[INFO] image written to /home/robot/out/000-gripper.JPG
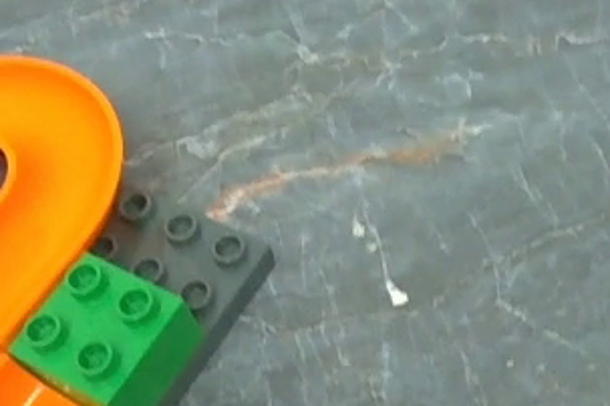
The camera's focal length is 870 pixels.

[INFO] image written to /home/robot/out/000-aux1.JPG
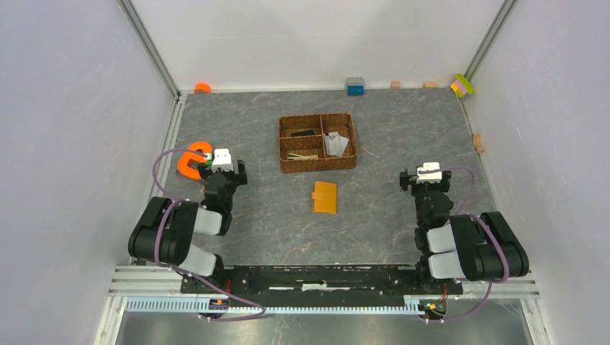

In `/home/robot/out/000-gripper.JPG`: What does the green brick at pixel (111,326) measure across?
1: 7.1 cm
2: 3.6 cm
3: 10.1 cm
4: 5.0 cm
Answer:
2
